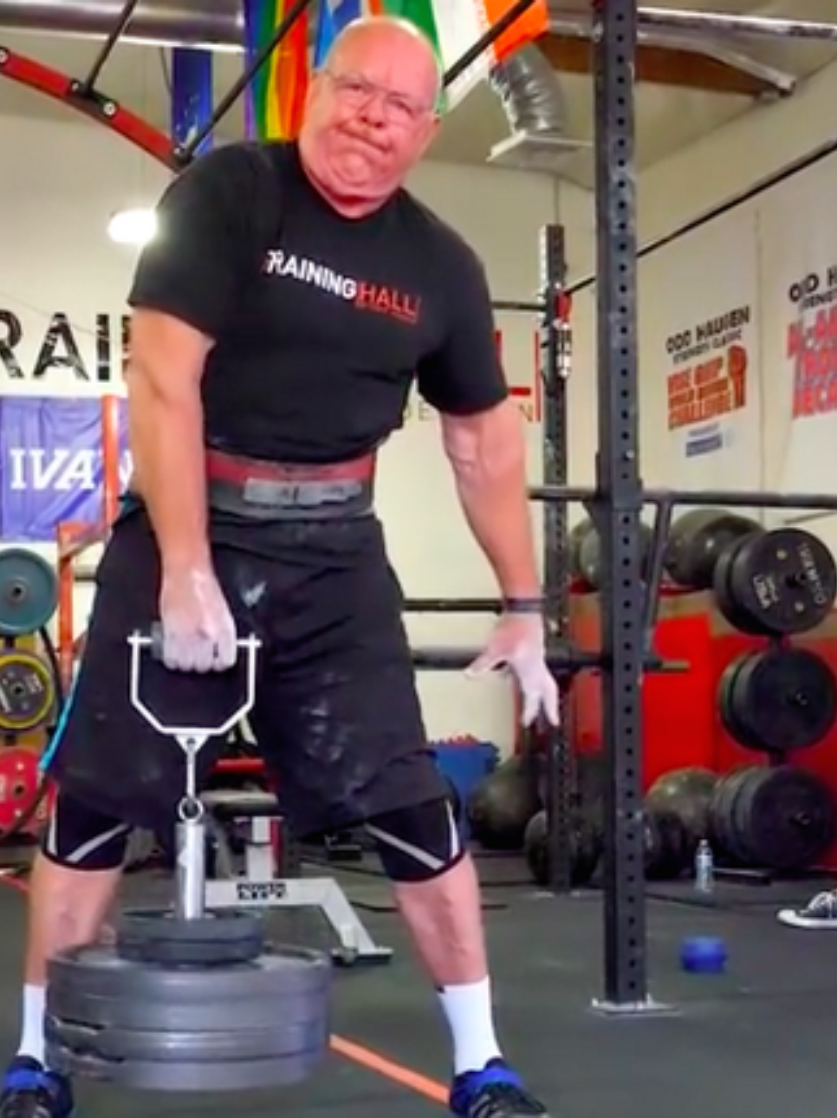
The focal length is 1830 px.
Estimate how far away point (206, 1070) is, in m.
1.678
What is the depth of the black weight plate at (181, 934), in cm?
171.2
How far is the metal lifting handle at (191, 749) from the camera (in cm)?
185.2
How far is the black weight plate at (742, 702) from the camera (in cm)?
605.1
